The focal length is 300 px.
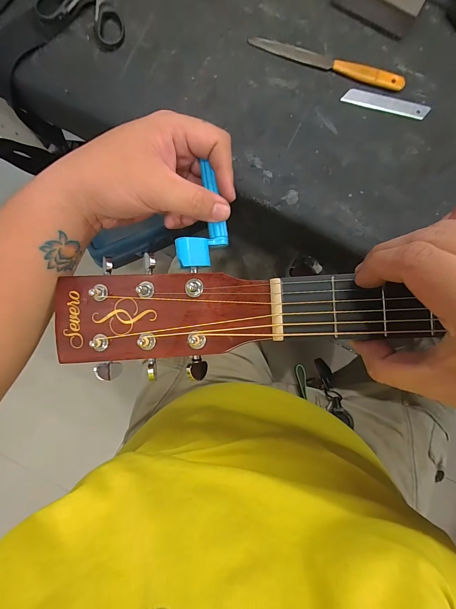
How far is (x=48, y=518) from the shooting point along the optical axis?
189mm

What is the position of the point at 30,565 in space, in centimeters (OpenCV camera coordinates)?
(-10.4, 13.8, 15.8)

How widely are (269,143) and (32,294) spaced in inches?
11.23

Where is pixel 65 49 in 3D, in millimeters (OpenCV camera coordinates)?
(-181, -282, 331)

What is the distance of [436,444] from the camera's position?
466 millimetres

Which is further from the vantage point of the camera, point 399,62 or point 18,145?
point 18,145

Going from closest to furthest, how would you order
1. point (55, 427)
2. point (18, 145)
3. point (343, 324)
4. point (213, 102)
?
point (343, 324)
point (213, 102)
point (18, 145)
point (55, 427)

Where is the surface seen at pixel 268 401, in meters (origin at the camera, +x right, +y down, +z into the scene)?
(0.050, 0.119, 0.367)

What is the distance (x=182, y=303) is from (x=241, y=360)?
286 mm

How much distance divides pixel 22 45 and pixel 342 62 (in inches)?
14.12

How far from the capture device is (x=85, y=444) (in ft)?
3.477

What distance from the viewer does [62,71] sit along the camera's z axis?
32.8 cm

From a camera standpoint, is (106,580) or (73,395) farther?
(73,395)

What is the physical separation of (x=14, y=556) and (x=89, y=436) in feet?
3.425

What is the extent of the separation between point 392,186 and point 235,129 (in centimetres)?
18.9

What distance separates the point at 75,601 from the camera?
0.467 ft

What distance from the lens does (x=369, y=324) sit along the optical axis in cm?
20.7

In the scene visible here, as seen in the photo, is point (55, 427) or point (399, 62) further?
point (55, 427)

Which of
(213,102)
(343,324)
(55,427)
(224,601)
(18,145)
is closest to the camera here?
(224,601)

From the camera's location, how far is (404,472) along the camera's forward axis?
0.437 metres

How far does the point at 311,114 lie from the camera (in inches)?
13.60

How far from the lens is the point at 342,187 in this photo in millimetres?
339

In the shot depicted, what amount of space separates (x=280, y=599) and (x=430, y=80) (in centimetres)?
51.6
